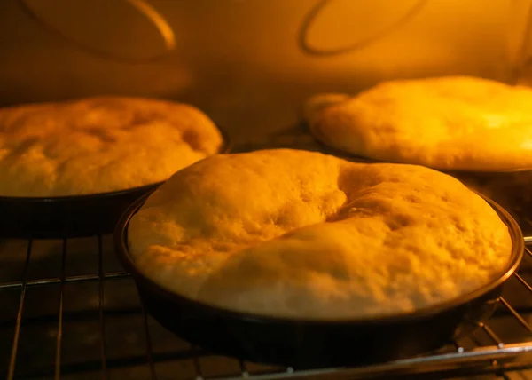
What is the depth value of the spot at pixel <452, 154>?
approximately 27.2 inches
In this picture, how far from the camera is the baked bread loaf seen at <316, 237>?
approximately 20.3 inches
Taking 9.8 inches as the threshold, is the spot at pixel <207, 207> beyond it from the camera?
yes
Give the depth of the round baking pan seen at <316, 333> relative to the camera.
approximately 18.3 inches
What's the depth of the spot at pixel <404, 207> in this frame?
approximately 21.7 inches
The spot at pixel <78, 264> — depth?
approximately 27.8 inches
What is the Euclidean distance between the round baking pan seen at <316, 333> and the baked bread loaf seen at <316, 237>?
approximately 2.7 inches
